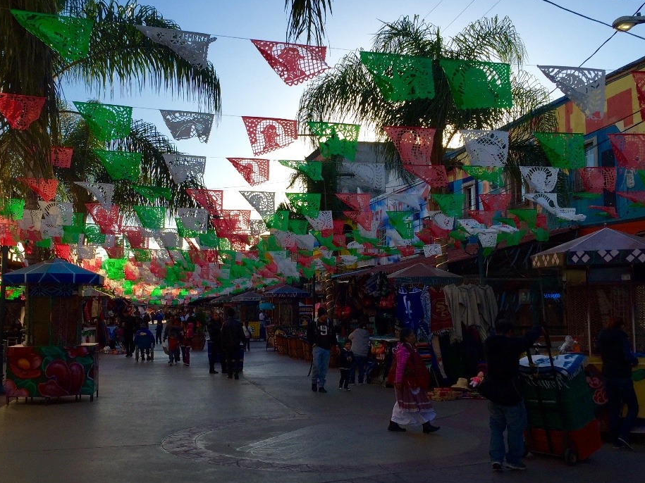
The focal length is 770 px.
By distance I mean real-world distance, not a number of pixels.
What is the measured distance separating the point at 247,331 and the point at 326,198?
869cm

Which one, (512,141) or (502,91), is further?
(512,141)

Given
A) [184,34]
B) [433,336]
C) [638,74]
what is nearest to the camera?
[184,34]

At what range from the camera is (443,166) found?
16.7m

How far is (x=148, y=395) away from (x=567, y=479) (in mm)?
10608

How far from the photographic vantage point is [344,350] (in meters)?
18.2

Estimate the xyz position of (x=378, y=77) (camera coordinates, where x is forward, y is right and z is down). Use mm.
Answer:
(10333, 736, -2176)

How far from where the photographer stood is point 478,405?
14655mm

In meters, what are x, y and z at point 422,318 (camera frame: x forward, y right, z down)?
(17.64, 2.27, 1.76)

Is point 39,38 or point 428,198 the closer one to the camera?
point 39,38

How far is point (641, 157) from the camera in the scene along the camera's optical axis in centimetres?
1414

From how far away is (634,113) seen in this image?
63.7ft

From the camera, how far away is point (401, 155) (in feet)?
49.6

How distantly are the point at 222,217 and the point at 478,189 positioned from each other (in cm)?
979

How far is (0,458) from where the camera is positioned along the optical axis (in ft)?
30.3

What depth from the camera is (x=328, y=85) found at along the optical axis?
20224 mm

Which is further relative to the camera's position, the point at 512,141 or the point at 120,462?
the point at 512,141

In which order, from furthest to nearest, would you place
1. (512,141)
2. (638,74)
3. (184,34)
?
(512,141), (638,74), (184,34)

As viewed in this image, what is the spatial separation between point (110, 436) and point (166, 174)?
11435 mm

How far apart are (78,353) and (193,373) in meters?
7.97

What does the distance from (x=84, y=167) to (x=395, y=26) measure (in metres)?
10.6

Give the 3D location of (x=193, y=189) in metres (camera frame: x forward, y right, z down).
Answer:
(20.22, -3.39, -1.36)

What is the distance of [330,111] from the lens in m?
20.2
